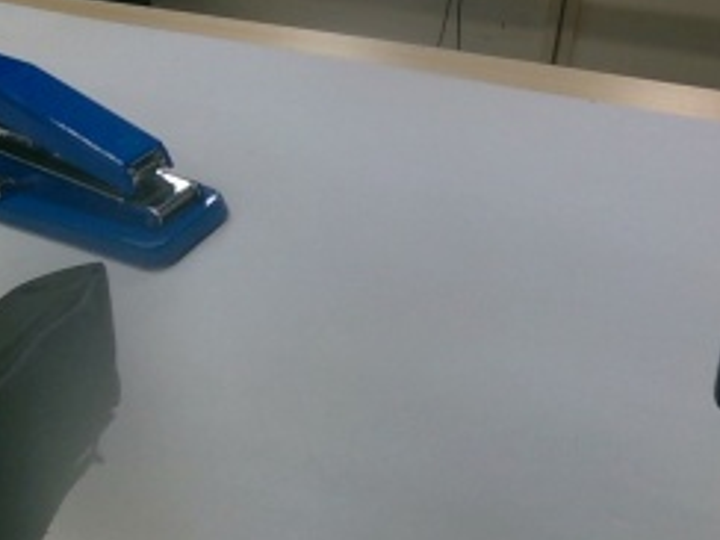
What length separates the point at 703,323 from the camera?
0.224m

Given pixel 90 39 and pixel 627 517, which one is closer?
pixel 627 517

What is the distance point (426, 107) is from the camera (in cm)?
35.8

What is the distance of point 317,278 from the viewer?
0.802 ft

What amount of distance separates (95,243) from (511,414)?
0.170 m

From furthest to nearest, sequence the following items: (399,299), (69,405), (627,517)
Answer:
1. (399,299)
2. (627,517)
3. (69,405)

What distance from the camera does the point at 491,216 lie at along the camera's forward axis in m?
0.276

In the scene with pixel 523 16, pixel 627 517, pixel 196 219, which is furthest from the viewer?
pixel 523 16

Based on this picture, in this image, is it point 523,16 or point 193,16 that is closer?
point 193,16

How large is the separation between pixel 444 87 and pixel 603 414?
0.241 metres

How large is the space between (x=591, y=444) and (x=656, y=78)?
1413 mm

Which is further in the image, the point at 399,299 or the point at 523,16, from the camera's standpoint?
the point at 523,16

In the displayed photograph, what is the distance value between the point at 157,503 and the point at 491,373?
0.106m

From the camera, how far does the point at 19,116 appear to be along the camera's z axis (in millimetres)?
253

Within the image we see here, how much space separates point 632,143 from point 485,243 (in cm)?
12.2

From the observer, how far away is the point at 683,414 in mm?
194

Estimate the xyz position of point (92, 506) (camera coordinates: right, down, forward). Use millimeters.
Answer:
(-71, 63, 173)

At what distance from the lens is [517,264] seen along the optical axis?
0.821ft

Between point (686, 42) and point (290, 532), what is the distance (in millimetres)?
1459

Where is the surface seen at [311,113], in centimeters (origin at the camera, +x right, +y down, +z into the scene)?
(-2.7, -8.7, 35.3)

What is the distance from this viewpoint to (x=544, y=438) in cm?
18.9

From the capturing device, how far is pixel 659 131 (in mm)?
335

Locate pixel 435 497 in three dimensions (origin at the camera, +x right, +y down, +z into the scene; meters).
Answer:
(0.020, 0.061, 0.174)
